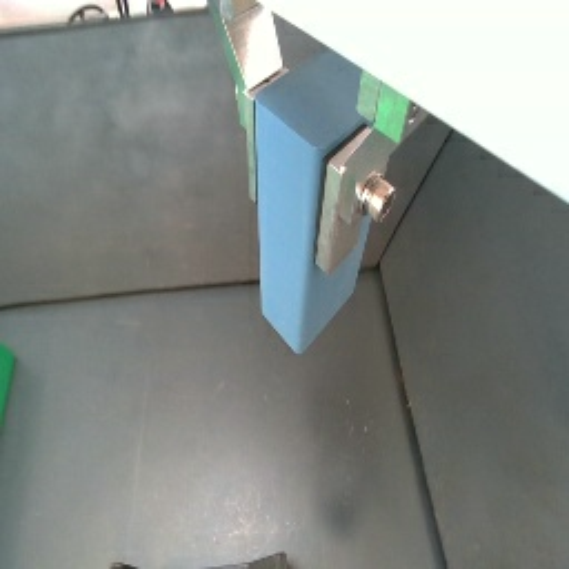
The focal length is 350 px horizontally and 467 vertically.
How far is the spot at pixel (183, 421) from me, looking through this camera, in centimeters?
Approx. 32.7 centimeters.
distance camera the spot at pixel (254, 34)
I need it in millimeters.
Approx. 123 millimeters.
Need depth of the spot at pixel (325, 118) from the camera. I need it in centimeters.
Approx. 11.8 centimeters.
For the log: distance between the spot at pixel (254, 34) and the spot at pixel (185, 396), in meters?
Approx. 0.273 meters.
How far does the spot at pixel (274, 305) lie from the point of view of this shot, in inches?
Approx. 7.3 inches.
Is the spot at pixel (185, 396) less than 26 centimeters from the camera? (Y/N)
N.
